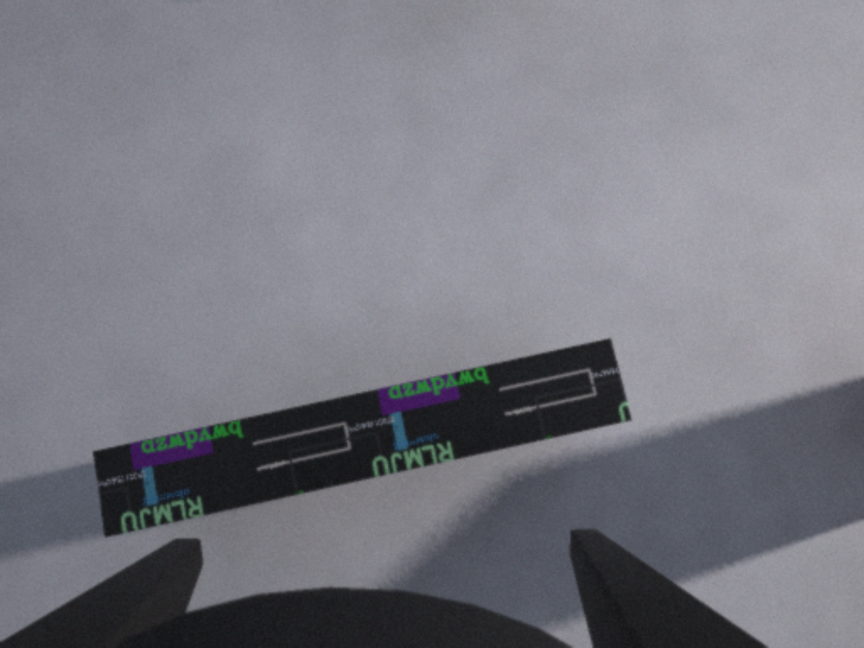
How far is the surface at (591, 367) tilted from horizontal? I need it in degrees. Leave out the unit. 0
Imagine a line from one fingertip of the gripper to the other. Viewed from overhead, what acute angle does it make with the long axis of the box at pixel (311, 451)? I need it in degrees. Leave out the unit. 11
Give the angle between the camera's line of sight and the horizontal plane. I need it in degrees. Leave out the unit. 82
